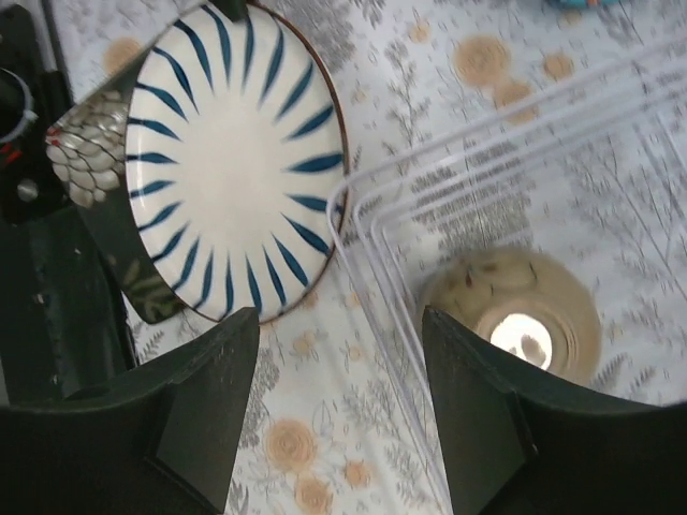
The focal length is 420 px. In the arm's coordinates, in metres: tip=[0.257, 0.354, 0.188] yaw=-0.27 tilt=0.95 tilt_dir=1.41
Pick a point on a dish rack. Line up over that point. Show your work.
Dish rack: pixel (501, 181)
Going straight down, the gripper lands at: (378, 304)
Error right in the picture ≈ 0.090 m
Error up in the picture ≈ 0.089 m
Picture right, in the arm's axes = (cos(yaw), sin(yaw)) = (cos(-0.27), sin(-0.27)) = (0.964, -0.267)
Picture up, in the arm's axes = (-sin(yaw), cos(yaw)) = (0.267, 0.964)
Move = error right · picture right + error up · picture up = 0.090 · (0.964, -0.267) + 0.089 · (0.267, 0.964) = (0.111, 0.062) m
New position = tip + move = (0.257, 0.354) + (0.111, 0.062) = (0.368, 0.416) m
Distance to move = √(0.111² + 0.062²) = 0.127 m
Lined up already (within 0.02 m)? 0.127 ≥ 0.02, so no
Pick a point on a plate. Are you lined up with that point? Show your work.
Plate: pixel (237, 156)
Going straight down, the gripper lands at: (378, 304)
Error right in the picture ≈ -0.085 m
Error up in the picture ≈ 0.096 m
Picture right, in the arm's axes = (cos(yaw), sin(yaw)) = (cos(-0.27), sin(-0.27)) = (0.964, -0.267)
Picture up, in the arm's axes = (-sin(yaw), cos(yaw)) = (0.267, 0.964)
Move = error right · picture right + error up · picture up = -0.085 · (0.964, -0.267) + 0.096 · (0.267, 0.964) = (-0.056, 0.115) m
New position = tip + move = (0.257, 0.354) + (-0.056, 0.115) = (0.201, 0.469) m
Distance to move = √((-0.056)² + 0.115²) = 0.128 m
Lined up (within 0.02 m)? 0.128 ≥ 0.02, so no
